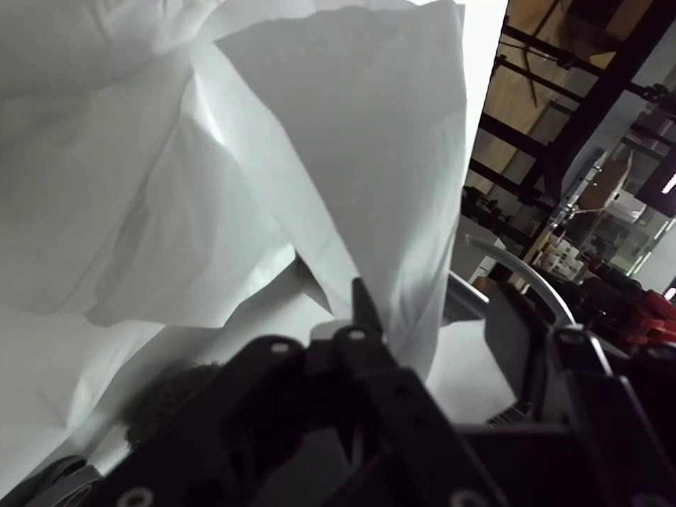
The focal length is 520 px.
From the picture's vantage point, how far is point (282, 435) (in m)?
0.12

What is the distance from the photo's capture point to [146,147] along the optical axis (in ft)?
0.71

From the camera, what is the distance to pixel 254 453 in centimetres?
10.3

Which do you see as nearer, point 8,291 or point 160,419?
point 8,291

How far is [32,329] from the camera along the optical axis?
0.21 m

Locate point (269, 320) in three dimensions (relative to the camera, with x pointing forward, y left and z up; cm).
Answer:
(46.9, 6.2, -6.1)

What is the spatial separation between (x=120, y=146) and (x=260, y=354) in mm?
135

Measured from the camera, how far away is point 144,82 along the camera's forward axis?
0.22 m

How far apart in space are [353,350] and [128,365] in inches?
10.49

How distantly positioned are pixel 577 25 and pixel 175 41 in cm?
354.6

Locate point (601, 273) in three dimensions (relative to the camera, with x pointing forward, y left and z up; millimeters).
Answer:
(3309, -1697, -129)

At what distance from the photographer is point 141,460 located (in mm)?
85

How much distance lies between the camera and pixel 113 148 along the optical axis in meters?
0.21

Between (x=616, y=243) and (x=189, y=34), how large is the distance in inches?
162.91

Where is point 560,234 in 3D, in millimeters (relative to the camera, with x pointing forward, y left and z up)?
(2894, -1253, 105)

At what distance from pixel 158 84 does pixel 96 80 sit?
1.01 inches

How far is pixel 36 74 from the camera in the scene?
18.6 centimetres

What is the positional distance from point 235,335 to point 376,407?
0.36 metres

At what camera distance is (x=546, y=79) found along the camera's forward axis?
3.02 metres

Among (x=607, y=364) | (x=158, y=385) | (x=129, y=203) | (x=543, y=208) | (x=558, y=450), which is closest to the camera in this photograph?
(x=558, y=450)

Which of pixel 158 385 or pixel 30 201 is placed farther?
pixel 158 385

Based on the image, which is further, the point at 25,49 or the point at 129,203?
the point at 129,203

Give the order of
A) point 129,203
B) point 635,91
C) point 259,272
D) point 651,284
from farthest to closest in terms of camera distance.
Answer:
point 651,284
point 635,91
point 259,272
point 129,203
